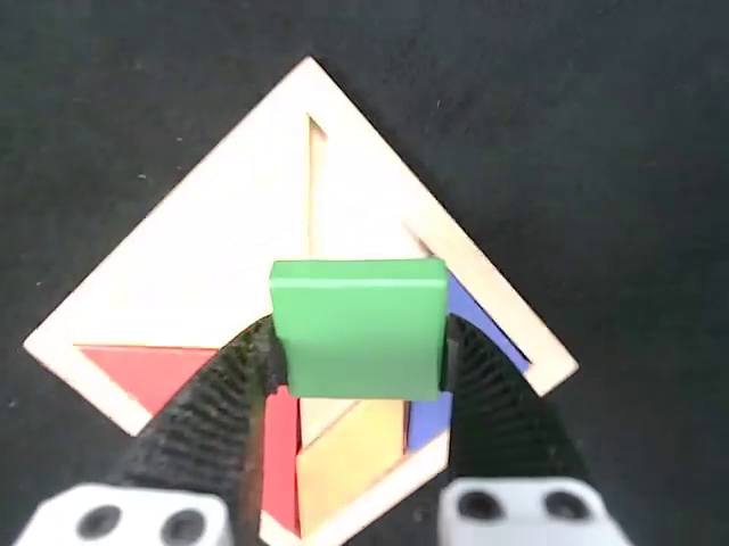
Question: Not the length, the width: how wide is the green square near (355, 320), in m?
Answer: Approximately 0.039 meters

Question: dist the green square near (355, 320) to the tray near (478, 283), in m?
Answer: Approximately 0.059 meters

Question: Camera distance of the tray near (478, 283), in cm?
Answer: Approximately 16.3 centimeters

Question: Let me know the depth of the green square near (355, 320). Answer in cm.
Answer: Approximately 11.9 centimeters

